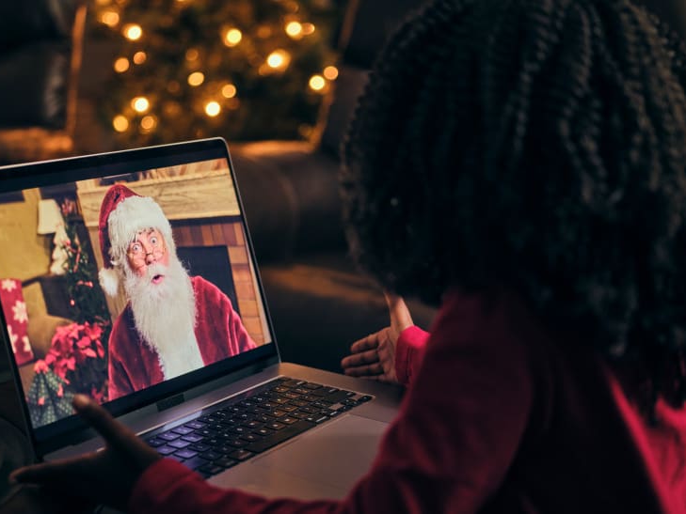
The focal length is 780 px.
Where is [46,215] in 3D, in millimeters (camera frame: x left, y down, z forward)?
(273, -38, 711)

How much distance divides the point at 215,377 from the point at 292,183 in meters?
0.95

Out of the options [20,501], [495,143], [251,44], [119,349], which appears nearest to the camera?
[495,143]

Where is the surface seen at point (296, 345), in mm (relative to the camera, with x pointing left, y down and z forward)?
(81, 154, 1354)

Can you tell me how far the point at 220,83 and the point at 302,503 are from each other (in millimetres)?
2616

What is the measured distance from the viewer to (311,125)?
315 centimetres

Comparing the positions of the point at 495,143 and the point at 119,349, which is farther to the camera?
the point at 119,349

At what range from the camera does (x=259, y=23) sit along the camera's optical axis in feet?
9.86

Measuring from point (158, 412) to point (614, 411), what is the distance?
0.43 meters

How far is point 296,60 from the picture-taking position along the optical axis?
3.01 metres

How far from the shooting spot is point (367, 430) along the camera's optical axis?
73cm

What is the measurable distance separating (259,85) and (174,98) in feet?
1.10

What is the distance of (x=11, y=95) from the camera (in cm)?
238

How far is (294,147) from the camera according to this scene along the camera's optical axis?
1904 millimetres

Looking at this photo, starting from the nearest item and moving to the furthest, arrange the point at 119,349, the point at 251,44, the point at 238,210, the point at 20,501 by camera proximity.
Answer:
the point at 20,501, the point at 119,349, the point at 238,210, the point at 251,44

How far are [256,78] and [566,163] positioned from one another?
2642 millimetres

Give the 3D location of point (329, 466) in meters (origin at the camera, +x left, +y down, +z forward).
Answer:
(0.01, 0.18, 0.66)

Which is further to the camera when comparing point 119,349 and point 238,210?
point 238,210

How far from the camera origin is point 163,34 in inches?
118

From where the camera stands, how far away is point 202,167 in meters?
0.87

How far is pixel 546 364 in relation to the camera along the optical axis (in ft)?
1.65

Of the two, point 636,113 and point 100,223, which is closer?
point 636,113

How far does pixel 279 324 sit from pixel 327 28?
6.70ft
